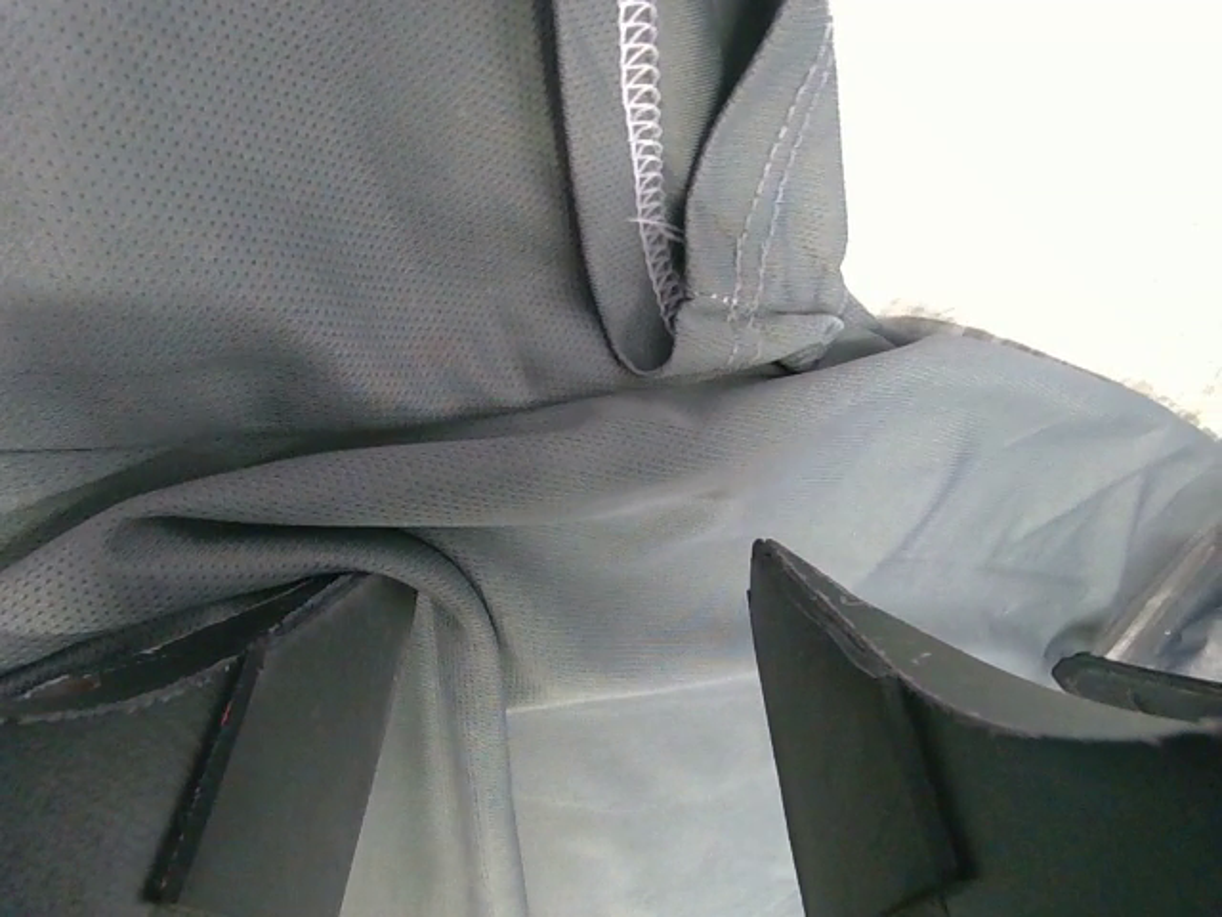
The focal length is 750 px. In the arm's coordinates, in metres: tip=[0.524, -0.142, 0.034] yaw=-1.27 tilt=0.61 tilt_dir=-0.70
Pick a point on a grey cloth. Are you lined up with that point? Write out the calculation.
Grey cloth: pixel (312, 342)
Going straight down, the gripper lands at: (559, 529)
Error right in the image ≈ -0.039 m
Error up in the image ≈ 0.050 m
Image right, in the arm's axes = (cos(yaw), sin(yaw)) = (cos(-1.27), sin(-1.27)) = (0.296, -0.955)
Image up, in the arm's axes = (-sin(yaw), cos(yaw)) = (0.955, 0.296)
Move = error right × image right + error up × image up = -0.039 × (0.296, -0.955) + 0.050 × (0.955, 0.296) = (0.036, 0.052) m
Goal = tip + move = (0.524, -0.142) + (0.036, 0.052) = (0.560, -0.090) m
Distance to move = √(0.036² + 0.052²) = 0.063 m
Lined up (within 0.02 m)? 0.063 ≥ 0.02, so no
